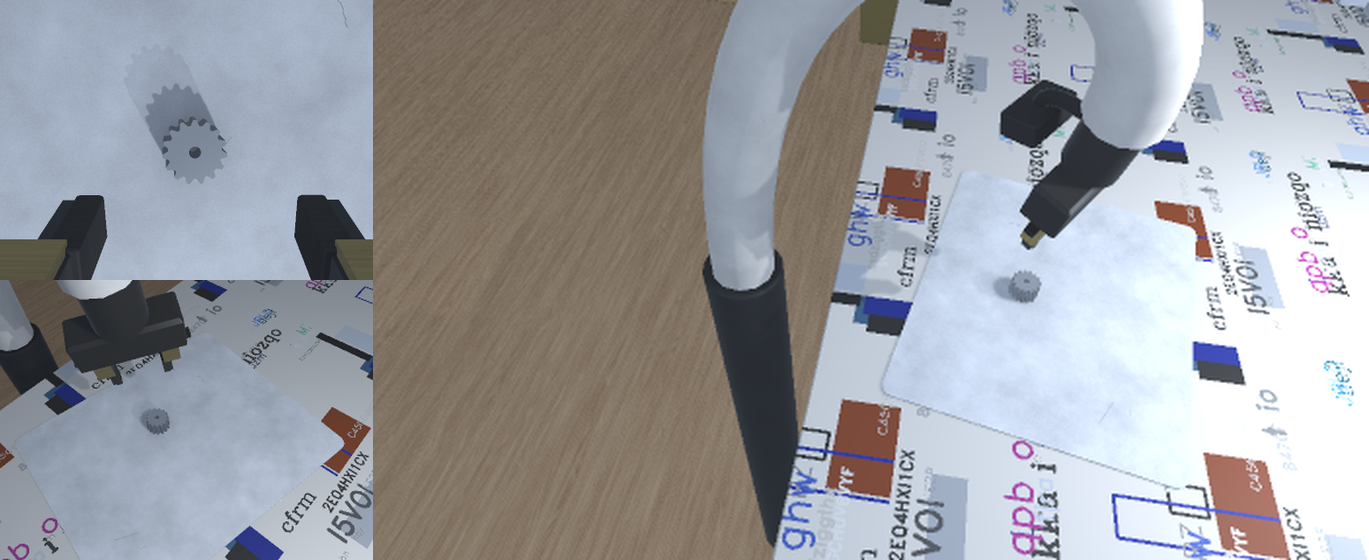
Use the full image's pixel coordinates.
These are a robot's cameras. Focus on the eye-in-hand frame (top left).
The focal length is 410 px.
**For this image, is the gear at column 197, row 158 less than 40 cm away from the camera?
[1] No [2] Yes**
2

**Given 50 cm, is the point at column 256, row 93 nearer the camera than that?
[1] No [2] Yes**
2

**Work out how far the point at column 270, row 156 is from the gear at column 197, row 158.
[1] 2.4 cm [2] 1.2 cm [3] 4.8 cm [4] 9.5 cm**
3

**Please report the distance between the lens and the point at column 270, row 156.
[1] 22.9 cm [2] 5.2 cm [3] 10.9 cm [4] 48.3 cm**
1

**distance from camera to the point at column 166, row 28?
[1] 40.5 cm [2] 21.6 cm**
2

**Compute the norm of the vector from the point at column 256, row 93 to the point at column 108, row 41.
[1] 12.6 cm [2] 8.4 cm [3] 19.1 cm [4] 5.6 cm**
2

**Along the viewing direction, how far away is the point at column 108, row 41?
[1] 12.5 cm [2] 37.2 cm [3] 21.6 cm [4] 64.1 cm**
3

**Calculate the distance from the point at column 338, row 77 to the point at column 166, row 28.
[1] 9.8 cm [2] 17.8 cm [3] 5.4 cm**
1

